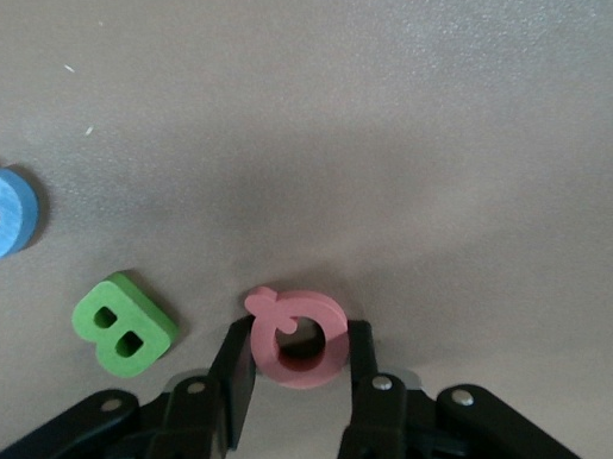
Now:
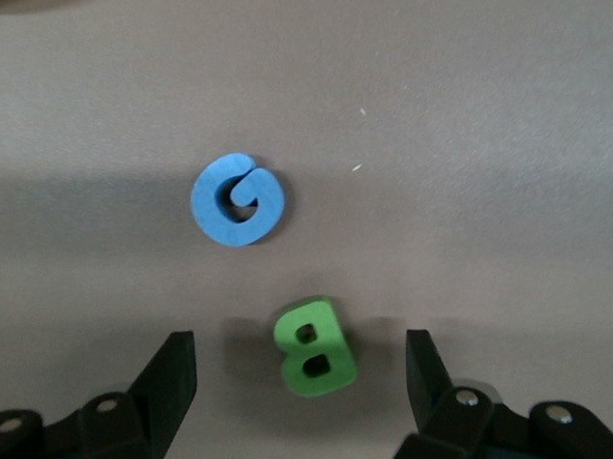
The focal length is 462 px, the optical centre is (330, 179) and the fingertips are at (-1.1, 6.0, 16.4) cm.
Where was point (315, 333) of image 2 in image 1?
[113, 313]
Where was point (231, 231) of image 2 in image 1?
out of view
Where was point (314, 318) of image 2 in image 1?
[105, 299]
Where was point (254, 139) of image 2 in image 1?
out of view
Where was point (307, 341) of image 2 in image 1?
[109, 324]
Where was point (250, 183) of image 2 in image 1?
out of view
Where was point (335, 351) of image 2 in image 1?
[140, 324]
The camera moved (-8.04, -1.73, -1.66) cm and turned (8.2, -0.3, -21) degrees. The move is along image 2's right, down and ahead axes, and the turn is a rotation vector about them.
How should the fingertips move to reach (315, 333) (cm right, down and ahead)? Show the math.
Same point in image 1: (113, 313)
Lens distortion: small
Without the rotation = (113, 313) rotated by (-8.2, 0.3, 21) degrees = (60, 294)
Shift in x = 60 − 315 = -255 px
Pixels from centre = 60 − 330 = -270 px
Depth = (focal length × move right − pixels from centre × move ahead) / shift = (462 × (-8.04) − (-270) × (-1.66)) / (-255) = (-3714.48 − 448.2) / (-255) = -4162.68 / (-255) = 16.3 cm
Right of the camera = (x − centre x) × depth / focal length = (315 − 330) × 16.3 / 462 = -0.5 cm
Down from the camera = (y − centre y) × depth / focal length = (333 − 179) × 16.3 / 462 = 5.4 cm
From the fingertips = (right, down, depth) − fingertips = (-0.5, 5.4, 16.3) − (-1.1, 6.0, 16.4) = (0.6, -0.6, -0.1) cm
If I closed now, would that point be between the fingertips? yes
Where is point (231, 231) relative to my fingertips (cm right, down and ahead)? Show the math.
Same point in image 1: out of view, so can't triangulate
Estimated depth ≈ 16.3 cm
Right of the camera = (x − centre x) × depth / focal length = (231 − 330) × 16.3 / 462 = -3.5 cm
Down from the camera = (y − centre y) × depth / focal length = (231 − 179) × 16.3 / 462 = 1.8 cm
From the fingertips = (right, down, depth) − fingertips = (-3.5, 1.8, 16.3) − (-1.1, 6.0, 16.4) = (-2.4, -4.2, -0.1) cm
If I closed now, would that point be between the fingertips? no
